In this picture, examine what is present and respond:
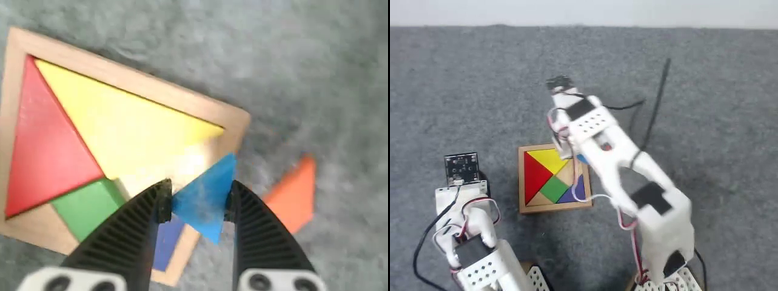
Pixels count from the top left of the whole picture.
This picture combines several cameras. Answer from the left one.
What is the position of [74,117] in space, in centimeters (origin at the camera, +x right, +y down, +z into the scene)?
(-6.5, -1.4, 14.1)

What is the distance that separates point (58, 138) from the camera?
0.473ft

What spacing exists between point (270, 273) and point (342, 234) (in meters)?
0.119

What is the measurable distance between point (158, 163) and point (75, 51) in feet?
0.232

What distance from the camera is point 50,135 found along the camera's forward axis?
0.144m

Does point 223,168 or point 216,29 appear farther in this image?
point 216,29

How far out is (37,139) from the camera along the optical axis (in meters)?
0.145

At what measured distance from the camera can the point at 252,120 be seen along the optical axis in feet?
0.488

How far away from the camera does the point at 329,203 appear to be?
16.2 cm

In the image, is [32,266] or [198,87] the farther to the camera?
[32,266]

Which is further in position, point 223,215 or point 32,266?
point 32,266

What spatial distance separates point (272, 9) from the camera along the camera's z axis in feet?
0.435

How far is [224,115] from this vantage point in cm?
14.0

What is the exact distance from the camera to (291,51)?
0.137 metres

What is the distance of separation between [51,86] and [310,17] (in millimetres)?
132

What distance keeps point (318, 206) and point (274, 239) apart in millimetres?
86

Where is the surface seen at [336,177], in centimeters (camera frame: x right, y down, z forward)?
(7.8, 1.8, 15.6)
